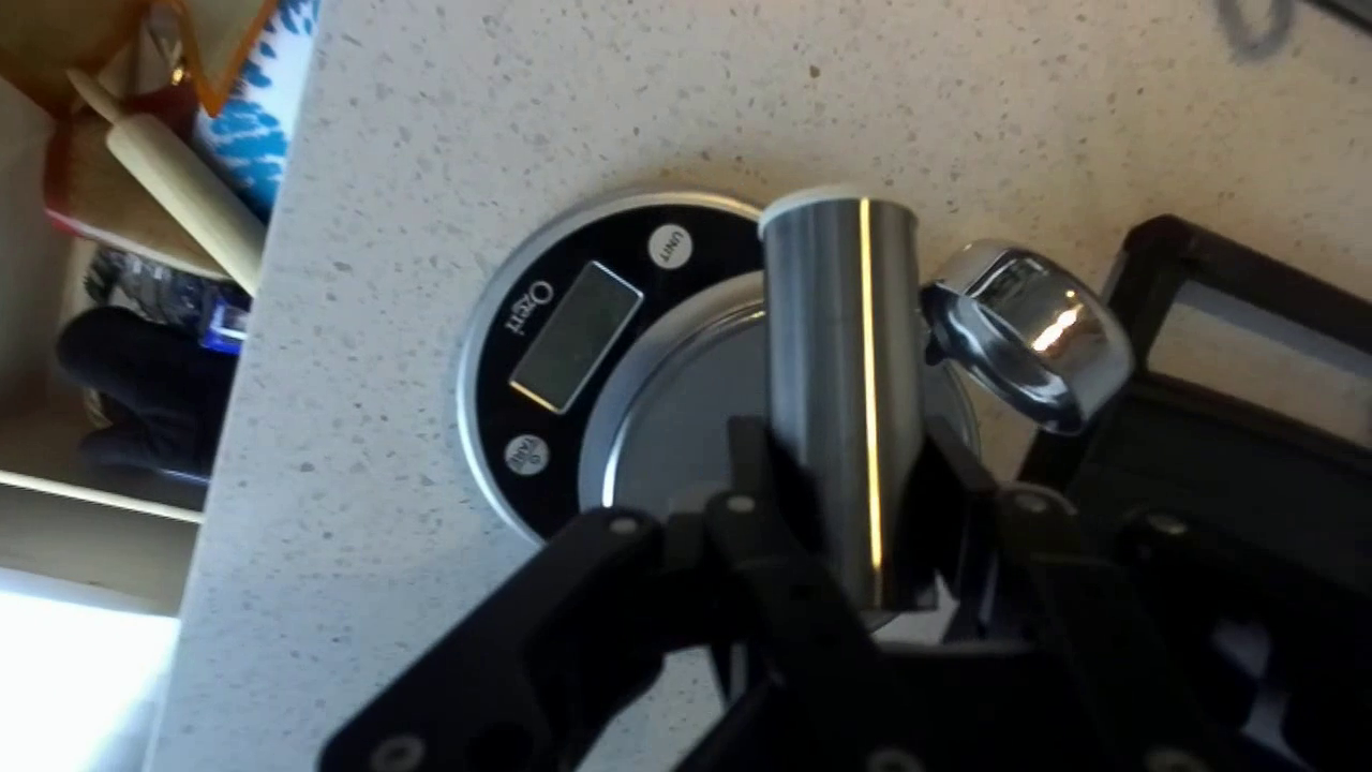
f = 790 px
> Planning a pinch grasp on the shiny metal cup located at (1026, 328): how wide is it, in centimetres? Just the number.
6.0
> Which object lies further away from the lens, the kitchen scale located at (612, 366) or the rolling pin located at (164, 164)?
rolling pin
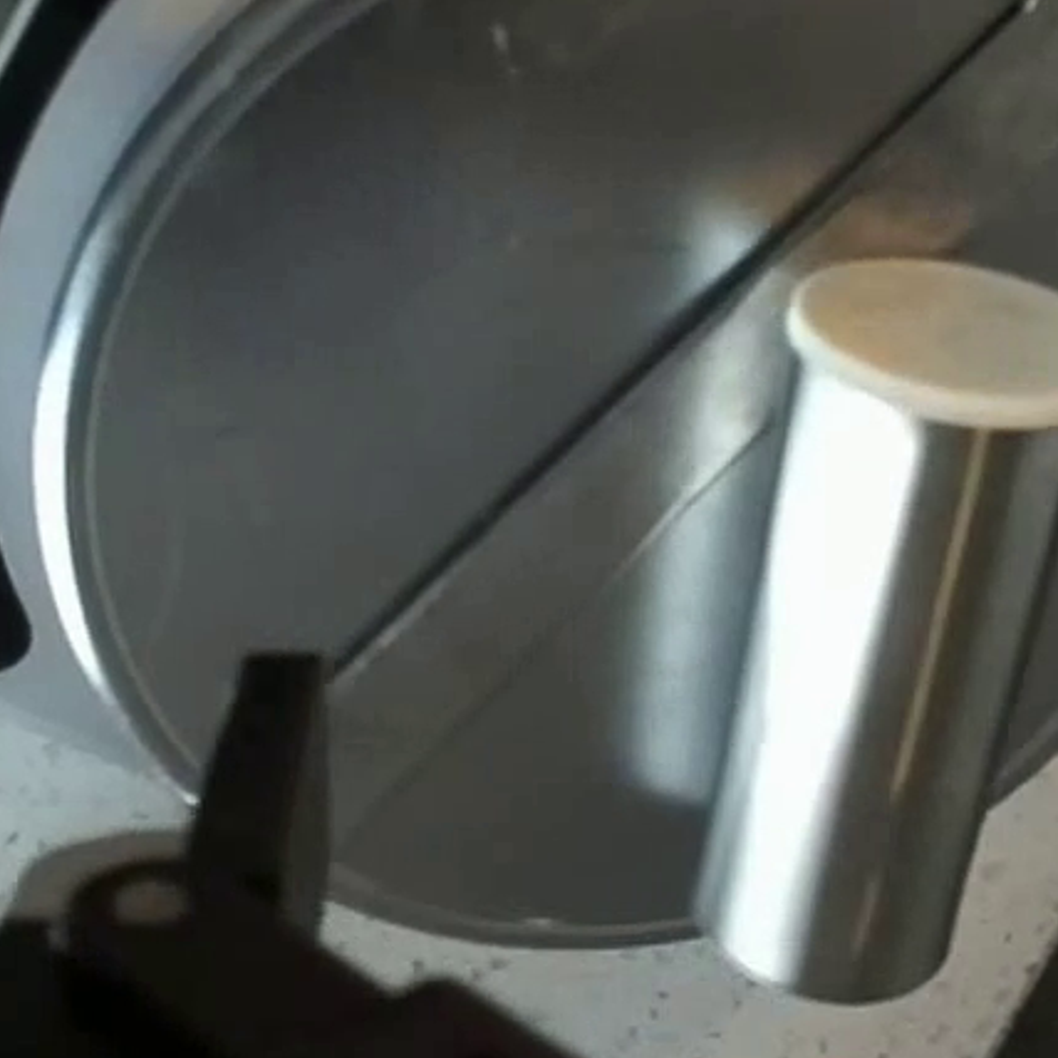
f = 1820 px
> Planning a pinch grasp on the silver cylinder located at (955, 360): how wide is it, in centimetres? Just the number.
2.9
